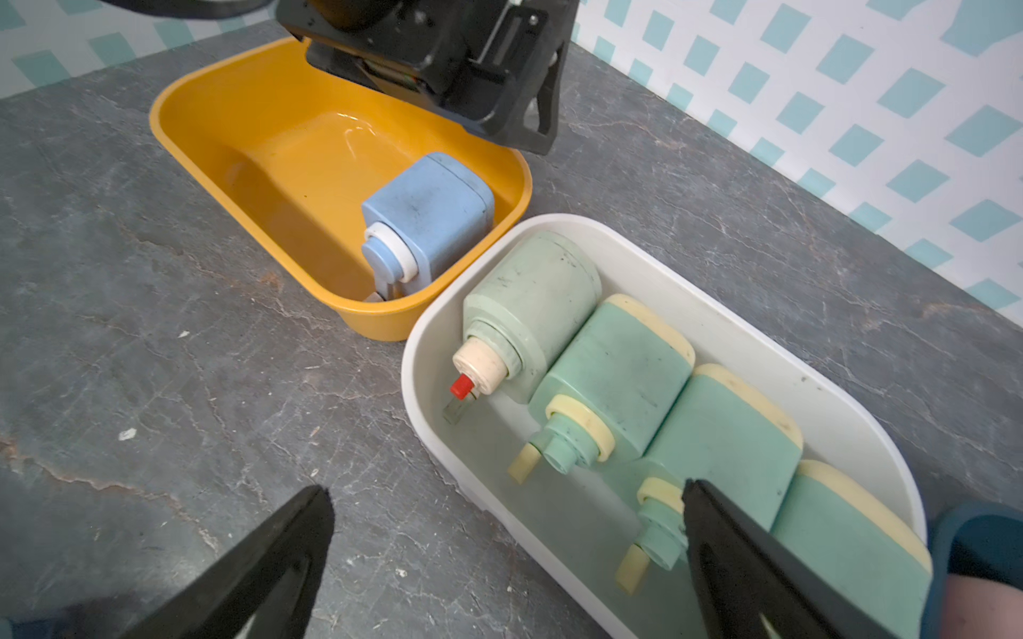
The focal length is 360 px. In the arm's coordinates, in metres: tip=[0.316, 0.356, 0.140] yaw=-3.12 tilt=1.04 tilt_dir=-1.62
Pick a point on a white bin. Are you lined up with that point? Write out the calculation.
White bin: pixel (562, 515)
Spot straight below the gripper: (479, 536)
Error right in the image ≈ 0.048 m
Error up in the image ≈ 0.010 m
Image right, in the arm's axes = (cos(yaw), sin(yaw)) = (cos(-3.12), sin(-3.12)) = (-1.000, -0.022)
Image up, in the arm's axes = (-sin(yaw), cos(yaw)) = (0.022, -1.000)
Move = error right × image right + error up × image up = 0.048 × (-1.000, -0.022) + 0.010 × (0.022, -1.000) = (-0.048, -0.011) m
New position = tip + move = (0.316, 0.356) + (-0.048, -0.011) = (0.268, 0.345) m
Length of the move = √((-0.048)² + (-0.011)²) = 0.049 m
Lined up (within 0.02 m)? 0.049 ≥ 0.02, so no
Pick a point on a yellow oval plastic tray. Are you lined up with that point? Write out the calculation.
Yellow oval plastic tray: pixel (289, 140)
Spot straight below the gripper: (479, 536)
Error right in the image ≈ -0.181 m
Error up in the image ≈ 0.278 m
Image right, in the arm's axes = (cos(yaw), sin(yaw)) = (cos(-3.12), sin(-3.12)) = (-1.000, -0.022)
Image up, in the arm's axes = (-sin(yaw), cos(yaw)) = (0.022, -1.000)
Move = error right × image right + error up × image up = -0.181 × (-1.000, -0.022) + 0.278 × (0.022, -1.000) = (0.187, -0.274) m
New position = tip + move = (0.316, 0.356) + (0.187, -0.274) = (0.503, 0.082) m
Length of the move = √(0.187² + (-0.274)²) = 0.332 m
Lined up (within 0.02 m)? 0.332 ≥ 0.02, so no
